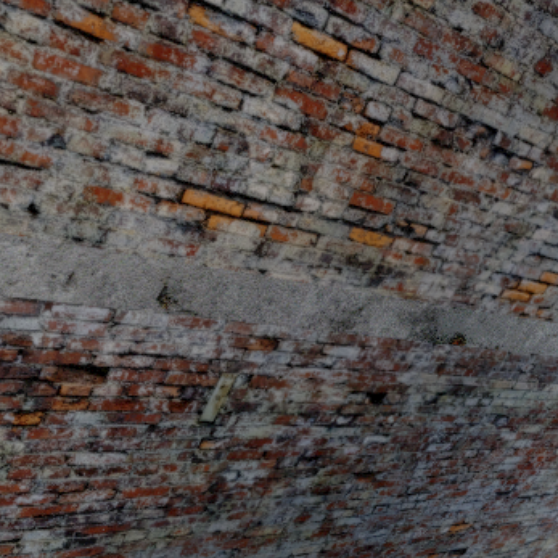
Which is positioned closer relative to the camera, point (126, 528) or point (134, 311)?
point (134, 311)

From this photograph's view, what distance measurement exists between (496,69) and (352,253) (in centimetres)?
127

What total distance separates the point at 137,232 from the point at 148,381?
906mm

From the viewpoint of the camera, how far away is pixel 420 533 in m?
4.98

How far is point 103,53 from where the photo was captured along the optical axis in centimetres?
191

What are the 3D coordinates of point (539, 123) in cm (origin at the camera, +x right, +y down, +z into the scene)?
(155, -93, 288)

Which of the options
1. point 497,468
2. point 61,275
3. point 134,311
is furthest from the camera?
point 497,468

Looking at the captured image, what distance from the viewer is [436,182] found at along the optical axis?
9.35 ft

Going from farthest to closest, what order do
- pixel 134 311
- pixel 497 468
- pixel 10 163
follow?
1. pixel 497 468
2. pixel 134 311
3. pixel 10 163

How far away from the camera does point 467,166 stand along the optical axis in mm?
2865

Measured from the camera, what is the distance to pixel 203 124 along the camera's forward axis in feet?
7.22

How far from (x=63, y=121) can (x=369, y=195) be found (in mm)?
1538

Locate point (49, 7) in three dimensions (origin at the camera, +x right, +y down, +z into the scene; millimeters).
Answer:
(-833, -986, 1762)

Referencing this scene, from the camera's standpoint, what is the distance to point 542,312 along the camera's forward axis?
3.91 metres

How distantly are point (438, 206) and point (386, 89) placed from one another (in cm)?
85

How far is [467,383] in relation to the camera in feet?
13.2

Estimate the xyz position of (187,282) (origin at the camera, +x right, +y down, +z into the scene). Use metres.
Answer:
(-0.45, 0.00, 2.63)

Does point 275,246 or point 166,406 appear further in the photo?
point 166,406

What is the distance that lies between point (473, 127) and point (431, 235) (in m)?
0.68

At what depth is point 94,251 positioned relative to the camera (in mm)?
2366

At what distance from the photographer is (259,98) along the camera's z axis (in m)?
2.22

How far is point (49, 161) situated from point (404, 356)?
99.5 inches

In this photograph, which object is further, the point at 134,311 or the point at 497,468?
the point at 497,468
